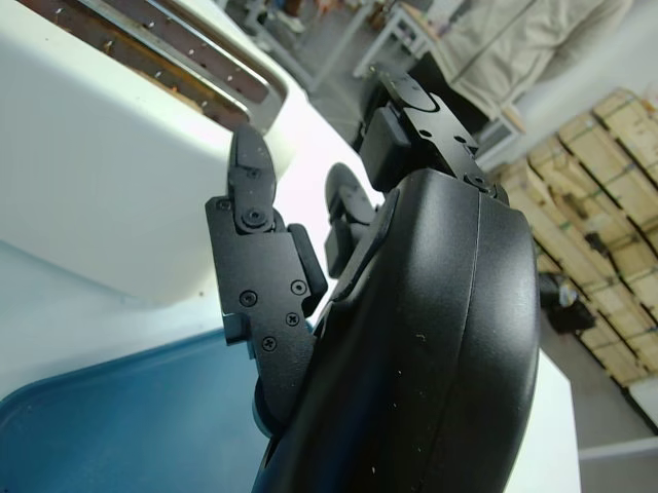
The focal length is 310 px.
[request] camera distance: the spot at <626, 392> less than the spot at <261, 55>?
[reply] no
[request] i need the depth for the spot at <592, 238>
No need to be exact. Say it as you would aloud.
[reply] nine feet
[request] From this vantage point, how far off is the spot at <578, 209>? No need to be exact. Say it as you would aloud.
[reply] nine feet
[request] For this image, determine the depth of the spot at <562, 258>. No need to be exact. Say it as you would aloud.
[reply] nine feet
